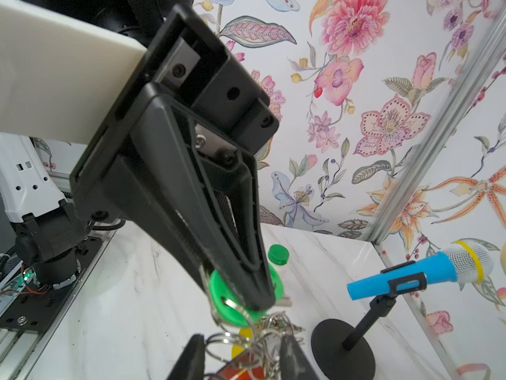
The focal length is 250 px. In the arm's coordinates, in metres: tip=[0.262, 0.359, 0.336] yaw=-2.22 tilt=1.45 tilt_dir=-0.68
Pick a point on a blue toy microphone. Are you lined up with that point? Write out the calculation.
Blue toy microphone: pixel (462, 263)
Going straight down, the gripper lands at: (238, 348)
Gap right in the picture ~ 0.308 m
Gap up in the picture ~ 0.171 m
Picture right, in the arm's axes = (cos(yaw), sin(yaw)) = (cos(-2.22), sin(-2.22)) = (-0.605, -0.797)
Picture up, in the arm's axes = (-sin(yaw), cos(yaw)) = (0.797, -0.605)
Move = gap right * picture right + gap up * picture up = 0.308 * (-0.605, -0.797) + 0.171 * (0.797, -0.605) = (-0.050, -0.349) m
Target = tip + move = (0.262, 0.359) + (-0.050, -0.349) = (0.212, 0.010) m
Length of the move = sqrt((-0.050)**2 + (-0.349)**2) = 0.353 m
Lined up (within 0.02 m)? 0.353 >= 0.02, so no
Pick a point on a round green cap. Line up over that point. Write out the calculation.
Round green cap: pixel (280, 254)
Going straight down, the gripper lands at: (238, 348)
Gap right in the picture ~ 0.134 m
Gap up in the picture ~ 0.297 m
Picture right, in the arm's axes = (cos(yaw), sin(yaw)) = (cos(-2.22), sin(-2.22)) = (-0.605, -0.797)
Picture up, in the arm's axes = (-sin(yaw), cos(yaw)) = (0.797, -0.605)
Move = gap right * picture right + gap up * picture up = 0.134 * (-0.605, -0.797) + 0.297 * (0.797, -0.605) = (0.156, -0.286) m
Target = tip + move = (0.262, 0.359) + (0.156, -0.286) = (0.418, 0.073) m
Length of the move = sqrt(0.156**2 + (-0.286)**2) = 0.326 m
Lined up before moving (within 0.02 m)? 0.326 >= 0.02, so no
